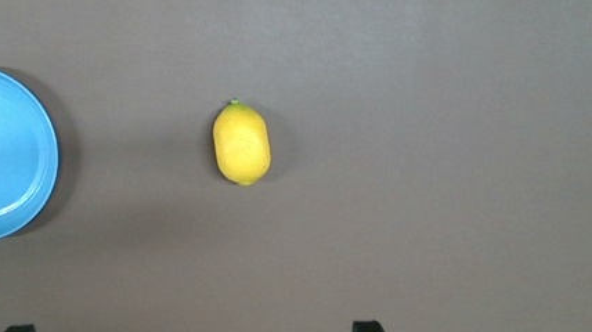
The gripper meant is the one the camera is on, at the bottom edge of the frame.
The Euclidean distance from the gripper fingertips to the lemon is 39.9 cm.
